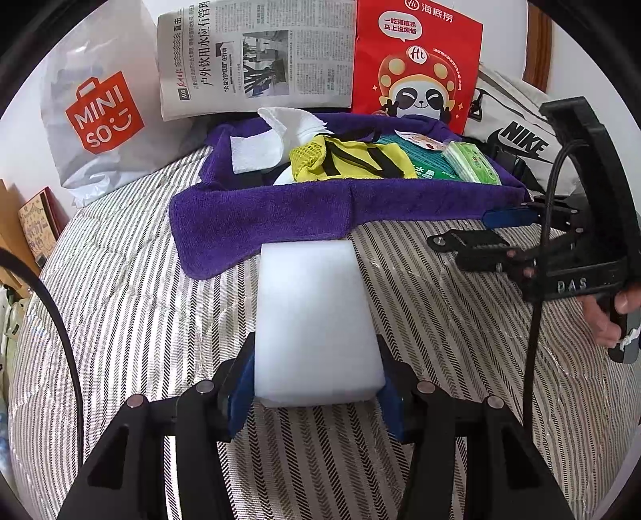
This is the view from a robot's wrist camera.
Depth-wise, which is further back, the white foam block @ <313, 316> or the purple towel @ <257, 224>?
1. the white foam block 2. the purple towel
2
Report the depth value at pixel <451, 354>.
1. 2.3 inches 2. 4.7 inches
2
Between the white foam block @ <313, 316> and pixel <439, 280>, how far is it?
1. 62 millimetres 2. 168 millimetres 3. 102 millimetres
3
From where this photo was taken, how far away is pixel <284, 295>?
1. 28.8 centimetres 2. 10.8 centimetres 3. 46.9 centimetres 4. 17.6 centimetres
2
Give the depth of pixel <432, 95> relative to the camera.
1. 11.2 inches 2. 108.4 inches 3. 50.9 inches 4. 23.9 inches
1
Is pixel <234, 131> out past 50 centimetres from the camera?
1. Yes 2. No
2
